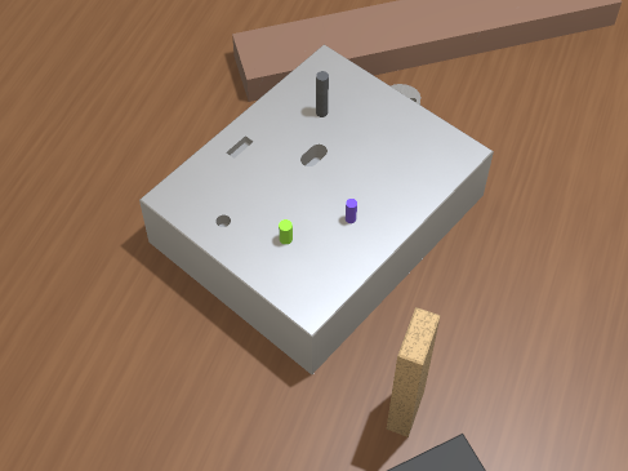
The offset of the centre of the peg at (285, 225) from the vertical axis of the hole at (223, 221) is 30 millimeters.
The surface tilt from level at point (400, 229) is 0°.
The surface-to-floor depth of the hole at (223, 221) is 7 millimeters.
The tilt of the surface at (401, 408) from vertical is 0°.
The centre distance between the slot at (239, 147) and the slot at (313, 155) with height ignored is 36 millimeters.
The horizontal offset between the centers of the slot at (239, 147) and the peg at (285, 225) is 57 millimeters.
